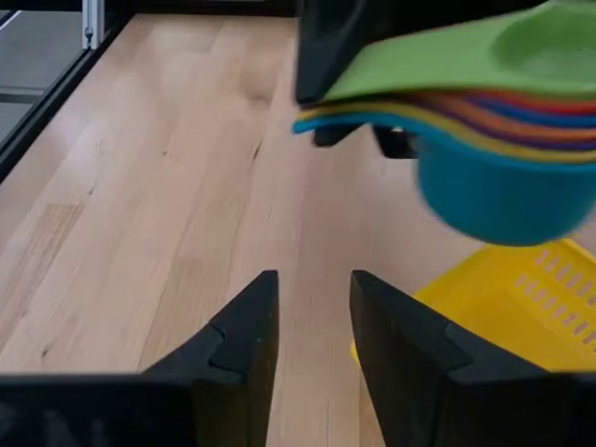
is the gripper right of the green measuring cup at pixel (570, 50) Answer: no
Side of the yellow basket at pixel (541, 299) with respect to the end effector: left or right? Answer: Hmm, right.
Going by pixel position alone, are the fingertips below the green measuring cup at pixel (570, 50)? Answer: Yes.
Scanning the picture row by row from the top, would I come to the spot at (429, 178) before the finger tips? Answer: Yes.
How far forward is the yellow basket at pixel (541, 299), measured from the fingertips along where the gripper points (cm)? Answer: Estimated 12.7 cm.
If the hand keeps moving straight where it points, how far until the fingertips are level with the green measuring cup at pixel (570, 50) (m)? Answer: Something like 0.063 m.
